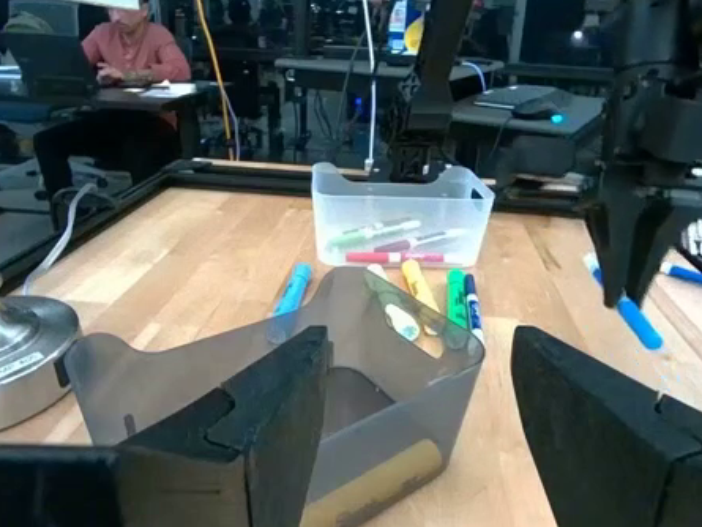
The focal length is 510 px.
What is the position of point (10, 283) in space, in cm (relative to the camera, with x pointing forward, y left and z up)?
(48.3, 31.8, -1.8)

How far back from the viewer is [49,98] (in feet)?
6.162

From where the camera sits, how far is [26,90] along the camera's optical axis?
1.918m

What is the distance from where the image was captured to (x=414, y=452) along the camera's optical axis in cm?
28.7

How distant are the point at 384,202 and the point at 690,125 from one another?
0.286 m

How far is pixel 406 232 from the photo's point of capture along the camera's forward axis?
538 millimetres

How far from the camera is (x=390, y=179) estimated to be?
742mm

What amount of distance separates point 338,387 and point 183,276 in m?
0.231

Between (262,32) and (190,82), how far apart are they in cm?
73.8

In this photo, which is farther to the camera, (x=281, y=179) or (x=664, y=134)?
(x=281, y=179)

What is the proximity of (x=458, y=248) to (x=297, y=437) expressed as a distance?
0.486m

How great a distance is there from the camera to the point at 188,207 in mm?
696

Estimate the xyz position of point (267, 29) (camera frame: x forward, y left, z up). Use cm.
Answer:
(286.8, 46.7, 131.7)

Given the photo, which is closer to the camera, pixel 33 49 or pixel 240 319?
pixel 240 319

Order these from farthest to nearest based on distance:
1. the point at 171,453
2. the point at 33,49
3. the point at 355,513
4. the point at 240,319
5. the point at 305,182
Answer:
the point at 33,49
the point at 305,182
the point at 240,319
the point at 355,513
the point at 171,453

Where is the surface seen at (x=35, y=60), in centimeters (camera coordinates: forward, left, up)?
(191.8, 117.5, 75.6)

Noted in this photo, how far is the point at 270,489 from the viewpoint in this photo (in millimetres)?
65

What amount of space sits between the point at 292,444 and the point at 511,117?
43.22 inches

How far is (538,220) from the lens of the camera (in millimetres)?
700

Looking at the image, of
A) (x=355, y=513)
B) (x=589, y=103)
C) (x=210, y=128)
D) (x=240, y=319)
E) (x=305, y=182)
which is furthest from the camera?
(x=210, y=128)

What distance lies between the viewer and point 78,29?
2.854 m

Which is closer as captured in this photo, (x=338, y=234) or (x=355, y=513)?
(x=355, y=513)

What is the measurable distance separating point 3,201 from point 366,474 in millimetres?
3244
